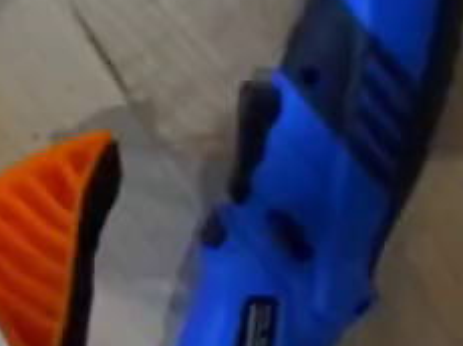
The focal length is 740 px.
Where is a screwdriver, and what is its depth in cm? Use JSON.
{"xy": [325, 190], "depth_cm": 19.5}
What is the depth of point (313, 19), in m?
0.19
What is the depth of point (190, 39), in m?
0.22
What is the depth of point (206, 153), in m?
0.23
